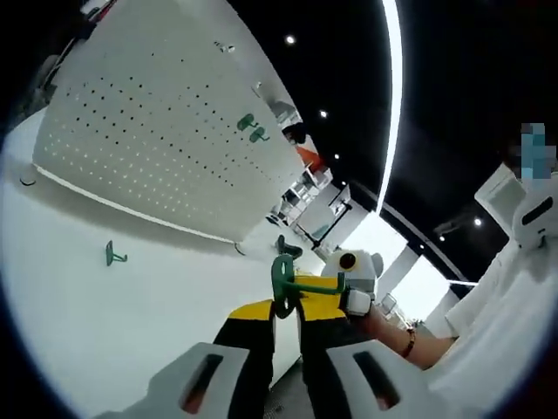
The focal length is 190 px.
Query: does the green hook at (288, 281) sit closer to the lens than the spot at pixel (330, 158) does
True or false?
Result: True
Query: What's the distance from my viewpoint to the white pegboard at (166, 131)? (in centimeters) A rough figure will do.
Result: The depth is 27 cm.
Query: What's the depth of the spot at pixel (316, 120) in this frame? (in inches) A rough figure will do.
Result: Estimated at 149 in.
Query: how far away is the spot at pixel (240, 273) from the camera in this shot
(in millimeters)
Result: Roughly 506 mm.
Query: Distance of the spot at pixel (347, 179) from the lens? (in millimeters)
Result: The camera is 5247 mm from the spot at pixel (347, 179).
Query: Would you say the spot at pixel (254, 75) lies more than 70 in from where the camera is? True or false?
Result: True
